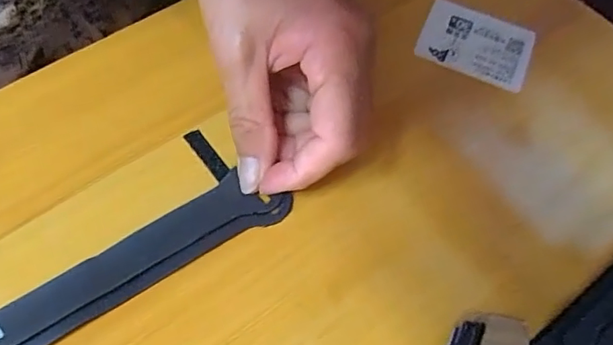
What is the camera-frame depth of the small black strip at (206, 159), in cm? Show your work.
Opposite edges: (189, 131), (225, 176)
Physical size across the view ≈ 2.8 cm
Size in pixels = sqrt((225 - 189)^2 + (176 - 131)^2) = 58 px
Focal length ≈ 540 px
Distance = focal length * physical size / size in pixels = 540 * 2.8 / 58 = 26.1 cm
